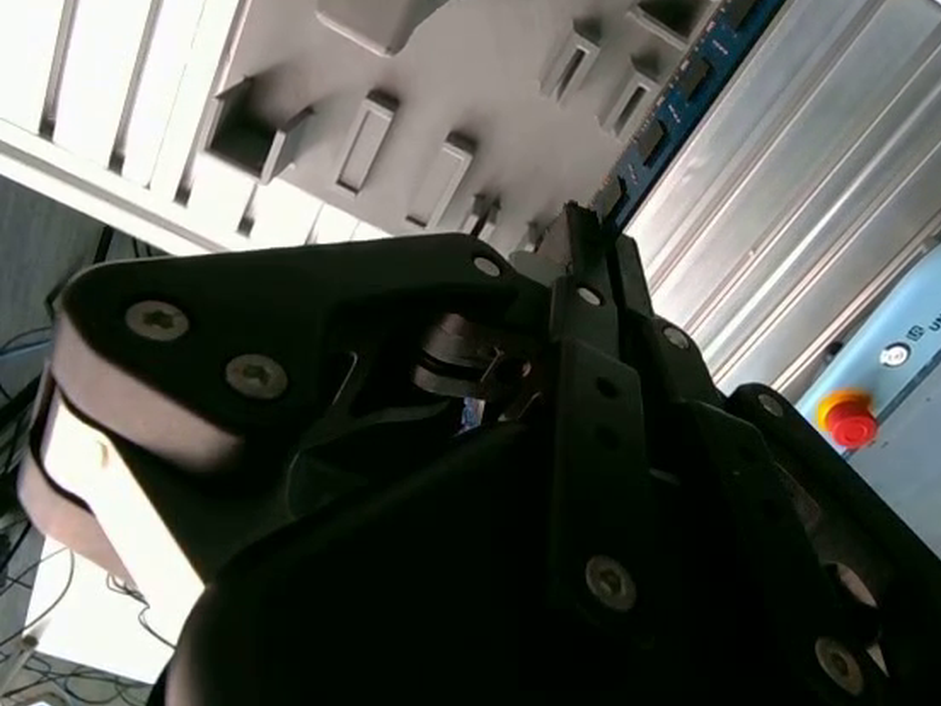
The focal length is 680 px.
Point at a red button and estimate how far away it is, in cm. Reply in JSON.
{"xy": [849, 423], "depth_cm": 40.8}
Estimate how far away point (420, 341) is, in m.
0.11
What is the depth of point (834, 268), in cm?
41.8
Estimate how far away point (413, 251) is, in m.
0.11
